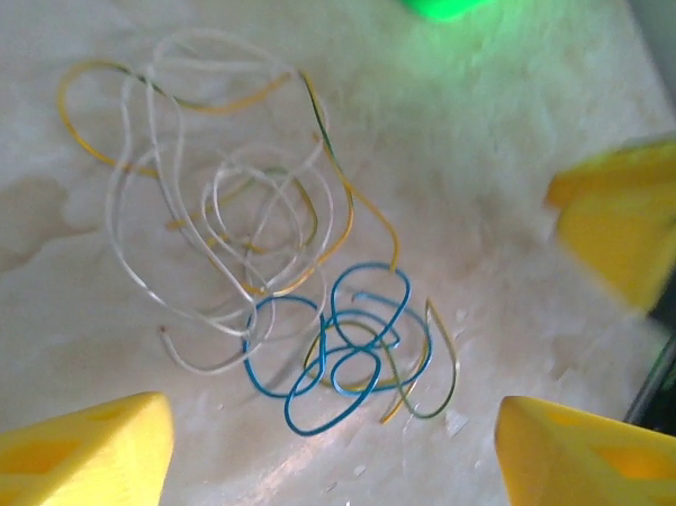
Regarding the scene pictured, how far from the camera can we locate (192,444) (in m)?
0.163

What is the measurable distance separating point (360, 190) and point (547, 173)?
0.174m

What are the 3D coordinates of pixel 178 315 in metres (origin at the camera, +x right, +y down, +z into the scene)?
(-0.061, 0.024, 0.169)

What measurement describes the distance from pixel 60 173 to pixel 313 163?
0.107 metres

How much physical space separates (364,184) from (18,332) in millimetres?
161

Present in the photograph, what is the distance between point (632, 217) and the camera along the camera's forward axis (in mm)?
131

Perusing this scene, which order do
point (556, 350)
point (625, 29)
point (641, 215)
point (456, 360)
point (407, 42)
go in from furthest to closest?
point (625, 29) → point (556, 350) → point (407, 42) → point (456, 360) → point (641, 215)

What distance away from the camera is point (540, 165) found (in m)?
0.322

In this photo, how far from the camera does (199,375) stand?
0.555 feet

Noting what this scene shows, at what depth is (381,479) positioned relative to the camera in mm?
203

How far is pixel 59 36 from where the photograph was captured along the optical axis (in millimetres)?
165

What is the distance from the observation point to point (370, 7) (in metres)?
0.259

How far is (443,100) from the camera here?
0.278 metres

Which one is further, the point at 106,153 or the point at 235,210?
the point at 235,210

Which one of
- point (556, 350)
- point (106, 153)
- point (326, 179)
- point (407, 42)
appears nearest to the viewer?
point (106, 153)

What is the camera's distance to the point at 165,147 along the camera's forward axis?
179 millimetres

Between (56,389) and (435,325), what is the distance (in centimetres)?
17.4

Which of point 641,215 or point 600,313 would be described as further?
point 600,313

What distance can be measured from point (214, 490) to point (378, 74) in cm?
22.1

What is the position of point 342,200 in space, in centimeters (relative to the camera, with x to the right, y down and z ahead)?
(0.2, -2.6, 22.1)

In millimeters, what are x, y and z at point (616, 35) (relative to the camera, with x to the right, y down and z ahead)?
(278, -217, 441)

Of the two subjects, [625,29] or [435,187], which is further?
[625,29]

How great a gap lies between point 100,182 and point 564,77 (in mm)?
363
